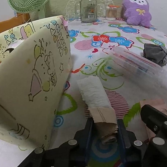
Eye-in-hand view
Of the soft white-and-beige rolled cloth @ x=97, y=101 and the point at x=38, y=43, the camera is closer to the point at x=38, y=43.
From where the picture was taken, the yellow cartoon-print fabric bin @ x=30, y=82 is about 3 inches away.
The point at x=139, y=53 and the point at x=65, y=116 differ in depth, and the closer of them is the point at x=65, y=116.
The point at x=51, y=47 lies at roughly 4 inches from the camera.
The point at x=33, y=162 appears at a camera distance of 2 inches.
